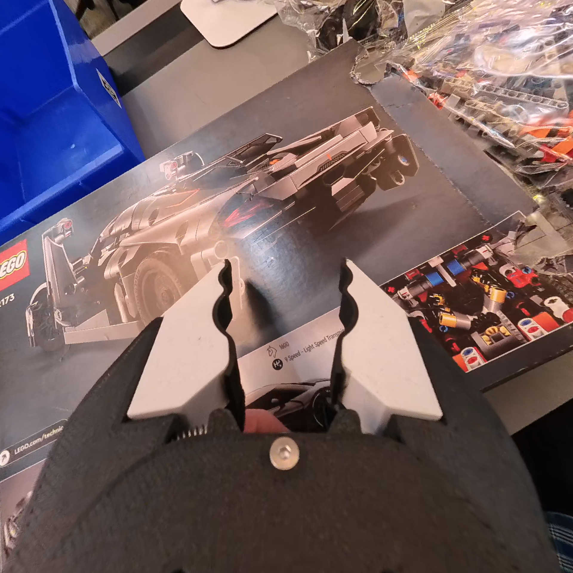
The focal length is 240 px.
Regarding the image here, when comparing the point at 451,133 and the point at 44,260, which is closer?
the point at 451,133

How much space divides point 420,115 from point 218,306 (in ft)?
0.59

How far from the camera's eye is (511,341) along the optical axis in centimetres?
12.2

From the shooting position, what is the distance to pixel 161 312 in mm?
170

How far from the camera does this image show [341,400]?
0.251ft

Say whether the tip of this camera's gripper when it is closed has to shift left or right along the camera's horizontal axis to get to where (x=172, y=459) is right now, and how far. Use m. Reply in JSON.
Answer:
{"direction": "left", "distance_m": 0.023}

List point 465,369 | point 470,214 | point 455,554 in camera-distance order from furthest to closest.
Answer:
point 470,214
point 465,369
point 455,554

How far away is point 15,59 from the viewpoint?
1.117 feet

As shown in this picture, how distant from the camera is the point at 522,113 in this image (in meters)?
0.20

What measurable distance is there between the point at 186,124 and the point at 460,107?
307 millimetres

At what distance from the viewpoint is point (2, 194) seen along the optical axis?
1.030ft

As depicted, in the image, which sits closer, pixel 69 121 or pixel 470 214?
pixel 470 214

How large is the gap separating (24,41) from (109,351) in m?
0.48

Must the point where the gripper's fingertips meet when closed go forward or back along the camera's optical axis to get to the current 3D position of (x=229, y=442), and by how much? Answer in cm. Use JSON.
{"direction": "back", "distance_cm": 10.1}

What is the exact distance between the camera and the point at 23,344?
0.18 meters

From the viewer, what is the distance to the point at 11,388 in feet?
0.58

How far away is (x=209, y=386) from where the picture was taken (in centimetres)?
6.6

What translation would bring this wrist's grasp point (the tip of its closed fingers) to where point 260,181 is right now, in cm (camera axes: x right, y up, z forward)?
(-2.0, 6.4, 3.0)

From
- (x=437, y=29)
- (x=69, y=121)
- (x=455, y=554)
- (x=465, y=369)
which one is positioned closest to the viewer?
(x=455, y=554)

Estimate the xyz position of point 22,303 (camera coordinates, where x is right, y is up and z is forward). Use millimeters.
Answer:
(-215, -14, 196)

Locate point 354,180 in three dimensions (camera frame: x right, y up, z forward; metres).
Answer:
(0.047, 0.073, 0.166)

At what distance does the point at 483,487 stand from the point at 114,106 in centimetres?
43.7

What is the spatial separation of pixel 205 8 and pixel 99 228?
0.41 m

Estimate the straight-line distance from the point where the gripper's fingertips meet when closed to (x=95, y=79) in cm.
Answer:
33.0

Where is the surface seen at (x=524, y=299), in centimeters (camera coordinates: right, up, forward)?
(12.4, -0.7, 12.6)

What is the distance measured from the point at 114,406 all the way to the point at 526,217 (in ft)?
0.65

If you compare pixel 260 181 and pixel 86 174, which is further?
pixel 86 174
